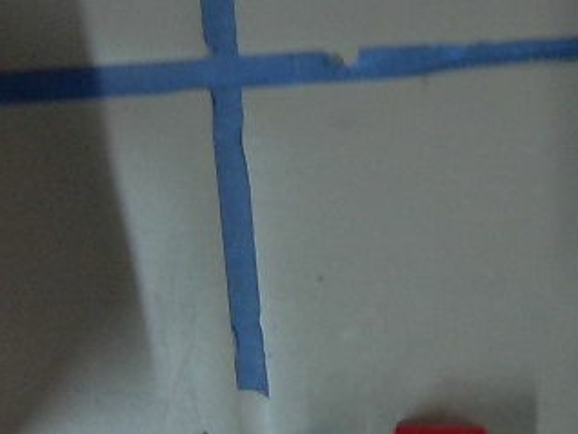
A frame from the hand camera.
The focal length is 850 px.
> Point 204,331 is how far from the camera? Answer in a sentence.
The camera is 0.280 meters from point 204,331.
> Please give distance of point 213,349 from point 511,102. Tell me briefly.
~0.124 meters
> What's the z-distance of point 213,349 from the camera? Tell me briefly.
0.280 meters or so.
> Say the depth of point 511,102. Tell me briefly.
Roughly 0.252 meters.
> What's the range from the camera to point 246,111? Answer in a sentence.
That's 0.266 meters.
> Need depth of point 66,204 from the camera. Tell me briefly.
Roughly 0.280 meters from the viewpoint.
